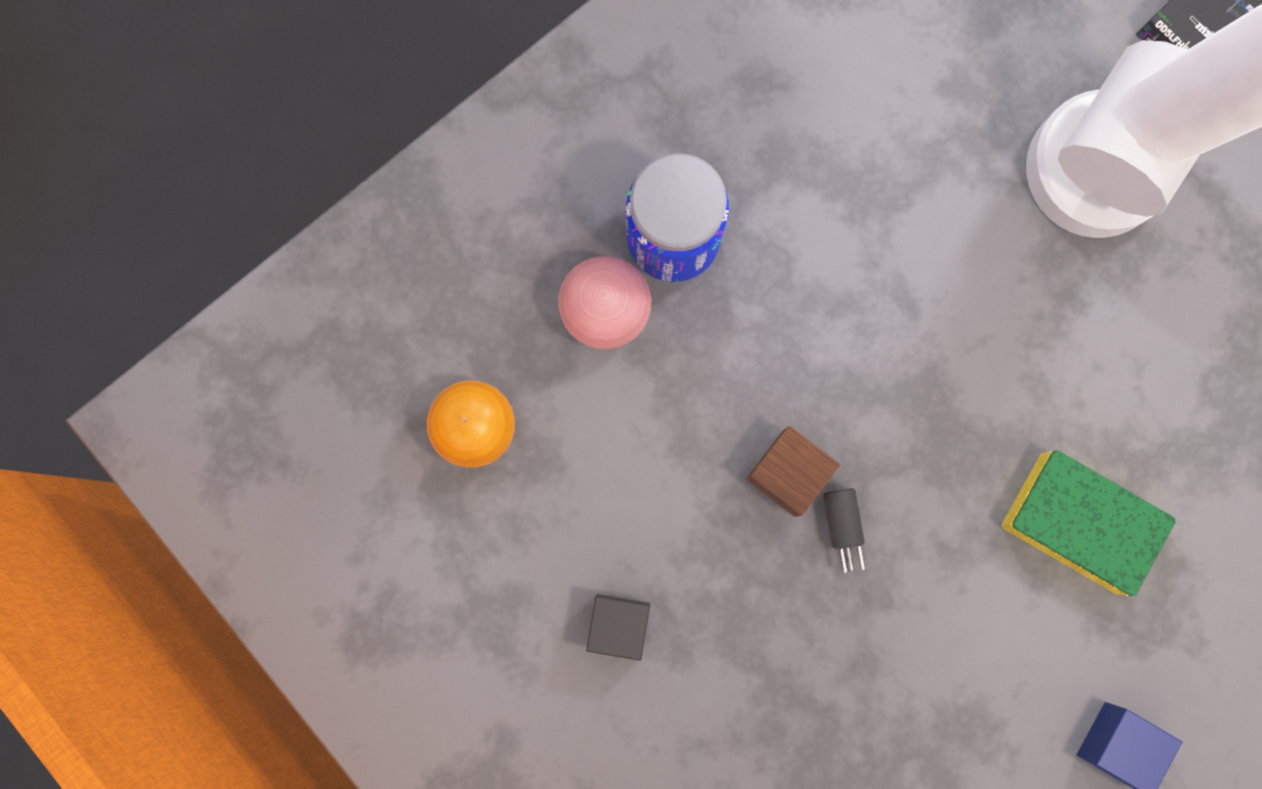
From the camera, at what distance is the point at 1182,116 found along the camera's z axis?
0.807 meters

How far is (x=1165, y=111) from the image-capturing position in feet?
2.692

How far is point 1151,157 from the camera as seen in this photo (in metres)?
0.867

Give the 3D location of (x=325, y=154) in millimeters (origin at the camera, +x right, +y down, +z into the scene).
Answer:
(-388, -305, 1706)

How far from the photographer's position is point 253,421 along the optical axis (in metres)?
0.989

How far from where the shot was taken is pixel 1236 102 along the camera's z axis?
29.72 inches

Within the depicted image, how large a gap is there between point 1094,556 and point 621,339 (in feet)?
1.201

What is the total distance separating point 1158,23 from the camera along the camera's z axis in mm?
989

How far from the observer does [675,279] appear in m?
0.985

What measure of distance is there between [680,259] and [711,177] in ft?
0.199

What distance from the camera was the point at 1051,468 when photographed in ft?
3.115

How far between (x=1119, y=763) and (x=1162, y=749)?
3.2cm

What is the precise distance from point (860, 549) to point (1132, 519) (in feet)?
0.630

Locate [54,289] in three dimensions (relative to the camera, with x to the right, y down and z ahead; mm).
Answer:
(-725, -132, 1688)
